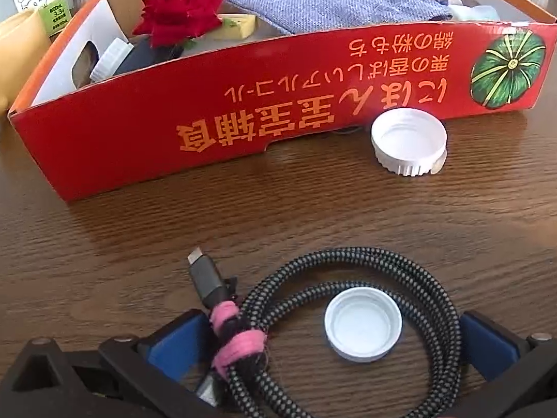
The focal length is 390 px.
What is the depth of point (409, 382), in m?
0.142
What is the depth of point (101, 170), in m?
0.188
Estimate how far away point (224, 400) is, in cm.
12.7
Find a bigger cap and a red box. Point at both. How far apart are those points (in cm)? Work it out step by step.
Bigger cap: at (409, 148), depth: about 20.6 cm
Red box: at (286, 114), depth: about 19.9 cm
Difference across the image: about 6.8 cm
Depth difference = 20.6 - 19.9 = 0.7 cm
Straight-line distance = sqrt(difference across the image^2 + depth difference^2) = sqrt(6.8^2 + 0.7^2) = 6.8 cm
